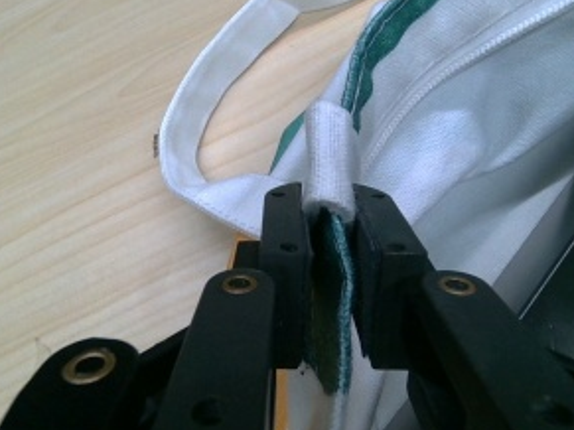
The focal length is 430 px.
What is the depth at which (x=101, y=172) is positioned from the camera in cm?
21.2

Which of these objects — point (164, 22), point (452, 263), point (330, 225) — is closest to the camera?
point (330, 225)

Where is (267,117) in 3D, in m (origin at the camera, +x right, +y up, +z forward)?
(-0.009, 0.047, 0.209)

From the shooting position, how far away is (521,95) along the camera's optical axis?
136 mm

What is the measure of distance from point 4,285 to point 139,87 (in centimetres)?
11.6

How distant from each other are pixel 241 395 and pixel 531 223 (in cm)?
14.7

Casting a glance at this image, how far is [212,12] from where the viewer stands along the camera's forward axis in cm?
24.0

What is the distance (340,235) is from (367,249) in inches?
0.41

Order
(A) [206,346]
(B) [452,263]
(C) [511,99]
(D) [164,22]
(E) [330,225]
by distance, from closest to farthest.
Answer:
(A) [206,346] < (E) [330,225] < (C) [511,99] < (B) [452,263] < (D) [164,22]

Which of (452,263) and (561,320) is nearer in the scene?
(561,320)

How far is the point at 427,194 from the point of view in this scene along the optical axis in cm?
12.1

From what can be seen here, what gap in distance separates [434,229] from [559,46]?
7.1cm

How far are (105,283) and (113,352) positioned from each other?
138mm

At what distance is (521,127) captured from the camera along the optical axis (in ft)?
0.471

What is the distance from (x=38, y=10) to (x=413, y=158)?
0.843 feet

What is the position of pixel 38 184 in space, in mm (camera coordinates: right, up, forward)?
(-124, 15, 215)

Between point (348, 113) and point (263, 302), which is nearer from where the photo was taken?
point (263, 302)

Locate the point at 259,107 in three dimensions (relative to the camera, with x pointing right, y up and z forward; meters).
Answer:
(-0.013, 0.053, 0.212)

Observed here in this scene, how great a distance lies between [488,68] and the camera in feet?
0.402

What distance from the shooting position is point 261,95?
215 millimetres

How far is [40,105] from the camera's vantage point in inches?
9.21

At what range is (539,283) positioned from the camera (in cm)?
10.9

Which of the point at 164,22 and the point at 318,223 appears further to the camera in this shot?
the point at 164,22
